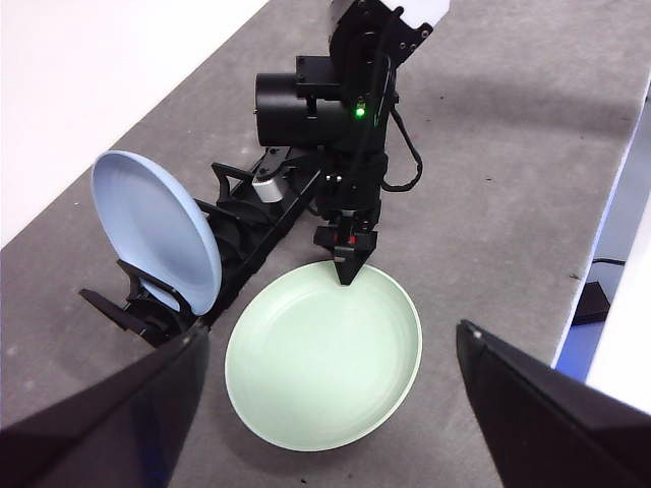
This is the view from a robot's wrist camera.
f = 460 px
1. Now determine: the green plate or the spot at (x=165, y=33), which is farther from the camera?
spot at (x=165, y=33)
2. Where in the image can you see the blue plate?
(x=152, y=225)
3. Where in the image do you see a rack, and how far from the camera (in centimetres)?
(x=245, y=239), 55.8 cm
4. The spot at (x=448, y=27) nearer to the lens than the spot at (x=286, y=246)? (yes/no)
no
